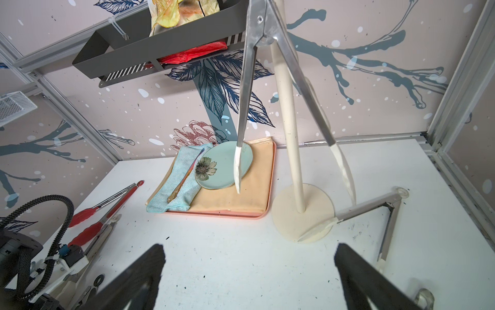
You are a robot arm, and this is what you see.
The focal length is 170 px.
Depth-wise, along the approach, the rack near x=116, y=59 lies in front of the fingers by 0.318 m.
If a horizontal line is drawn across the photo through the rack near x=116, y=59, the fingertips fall below it.
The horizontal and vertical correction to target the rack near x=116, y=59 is 0.265 m to the left and 0.089 m up.
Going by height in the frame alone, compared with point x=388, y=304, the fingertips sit higher.
